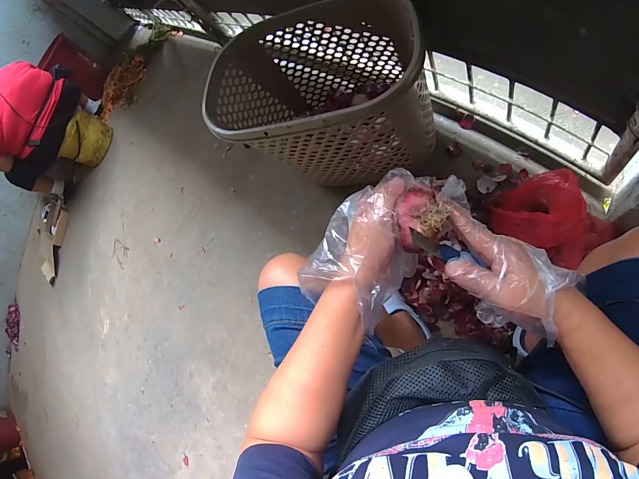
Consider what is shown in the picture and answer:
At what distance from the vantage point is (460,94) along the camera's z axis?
78.3 cm

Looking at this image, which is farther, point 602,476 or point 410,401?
point 410,401

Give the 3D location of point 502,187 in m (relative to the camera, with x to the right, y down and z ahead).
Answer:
(0.429, -0.131, 0.753)

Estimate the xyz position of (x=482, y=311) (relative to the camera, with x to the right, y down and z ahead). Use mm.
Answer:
(143, 63, 281)

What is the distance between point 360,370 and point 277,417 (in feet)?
0.55

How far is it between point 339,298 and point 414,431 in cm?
13.9

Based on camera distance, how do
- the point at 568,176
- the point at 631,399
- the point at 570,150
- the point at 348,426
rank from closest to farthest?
the point at 631,399
the point at 348,426
the point at 568,176
the point at 570,150

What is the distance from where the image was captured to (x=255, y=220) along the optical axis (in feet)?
3.44

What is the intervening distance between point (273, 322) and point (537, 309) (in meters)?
0.33

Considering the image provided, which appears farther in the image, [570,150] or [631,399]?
[570,150]

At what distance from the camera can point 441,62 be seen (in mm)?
912

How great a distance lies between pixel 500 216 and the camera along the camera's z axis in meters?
0.67

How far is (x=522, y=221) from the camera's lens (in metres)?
0.59

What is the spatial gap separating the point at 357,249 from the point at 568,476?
24.6cm

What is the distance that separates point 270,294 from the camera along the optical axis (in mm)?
472

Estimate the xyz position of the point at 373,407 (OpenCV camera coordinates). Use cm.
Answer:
(5.2, 17.7, 33.7)

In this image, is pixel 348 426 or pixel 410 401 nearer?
pixel 410 401

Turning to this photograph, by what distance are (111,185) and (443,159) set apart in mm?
1528

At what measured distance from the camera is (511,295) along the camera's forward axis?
247 mm

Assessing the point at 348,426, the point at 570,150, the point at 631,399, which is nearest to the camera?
the point at 631,399

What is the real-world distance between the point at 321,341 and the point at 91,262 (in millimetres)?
1624

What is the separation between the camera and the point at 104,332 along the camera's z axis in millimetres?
1338

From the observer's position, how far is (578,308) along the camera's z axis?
0.759 feet
